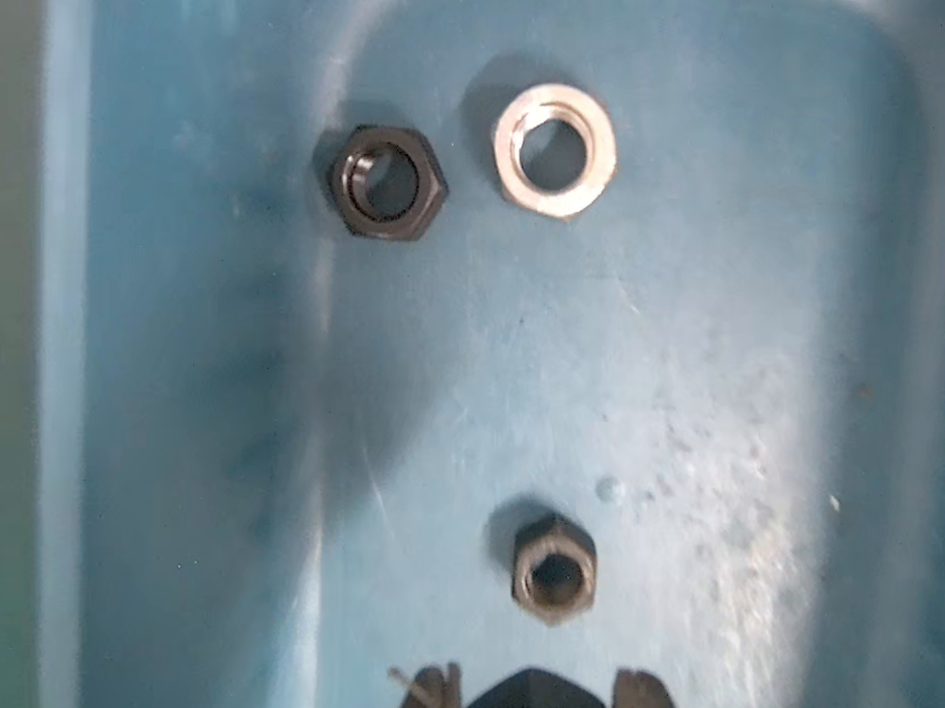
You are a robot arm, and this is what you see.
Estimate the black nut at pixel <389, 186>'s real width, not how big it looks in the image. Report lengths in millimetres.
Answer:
23 mm.
